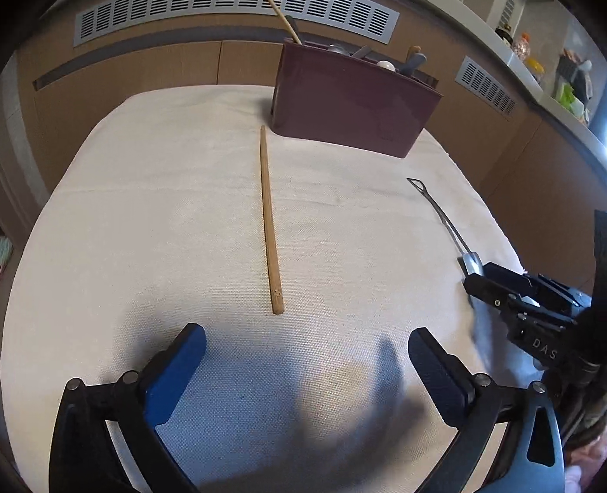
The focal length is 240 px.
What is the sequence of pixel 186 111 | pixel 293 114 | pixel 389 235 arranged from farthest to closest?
pixel 186 111 > pixel 293 114 > pixel 389 235

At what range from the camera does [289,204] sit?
0.571ft

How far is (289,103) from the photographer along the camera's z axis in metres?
0.208

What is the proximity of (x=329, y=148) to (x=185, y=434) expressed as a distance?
26.8cm

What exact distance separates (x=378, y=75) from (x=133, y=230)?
0.825 ft

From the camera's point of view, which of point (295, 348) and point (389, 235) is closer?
point (295, 348)

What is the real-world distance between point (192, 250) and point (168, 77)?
38.0cm

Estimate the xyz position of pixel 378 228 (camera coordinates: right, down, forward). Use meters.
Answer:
(0.059, -0.014, 0.181)

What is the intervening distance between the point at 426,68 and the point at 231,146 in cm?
45.1

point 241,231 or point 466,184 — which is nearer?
point 241,231

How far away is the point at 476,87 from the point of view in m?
0.371

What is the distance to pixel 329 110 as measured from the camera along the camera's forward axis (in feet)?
0.712

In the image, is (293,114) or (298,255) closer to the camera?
(298,255)

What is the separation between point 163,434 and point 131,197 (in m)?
0.161

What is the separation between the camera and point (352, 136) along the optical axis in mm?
247

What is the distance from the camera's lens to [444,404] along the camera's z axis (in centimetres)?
6.2

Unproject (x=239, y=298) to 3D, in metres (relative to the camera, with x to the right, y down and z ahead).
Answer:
(-0.035, 0.028, 0.123)

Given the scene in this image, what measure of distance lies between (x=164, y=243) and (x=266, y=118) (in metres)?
0.205

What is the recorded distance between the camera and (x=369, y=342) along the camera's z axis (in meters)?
0.123

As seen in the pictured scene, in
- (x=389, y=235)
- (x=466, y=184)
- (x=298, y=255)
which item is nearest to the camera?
(x=298, y=255)

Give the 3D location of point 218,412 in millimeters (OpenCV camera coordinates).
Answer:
(-39, 75, 85)

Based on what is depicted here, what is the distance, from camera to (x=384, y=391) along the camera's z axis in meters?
0.106

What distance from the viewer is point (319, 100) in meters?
0.207
